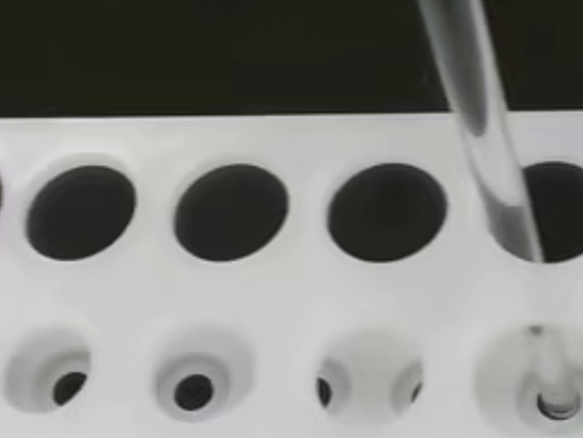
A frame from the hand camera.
(1) Need depth of point [291, 223] from the camera. [cm] Round it. Just the number.
Solution: 25
(2) quick q: point [110, 350] under 43 cm from the cam?
Solution: yes
(3) What's the depth to point [518, 159] in cm? Round it. Just the number.
Solution: 24
(4) Guess how far point [538, 350] is from the lens. [cm] Round it. Just the number.
Solution: 23
(5) If I'm looking through this camera, how far away is point [300, 289] in cm? Round it. Just the number.
Solution: 24
(6) need distance point [538, 350] to point [21, 184]
[cm] Round it. Just the number.
Solution: 10
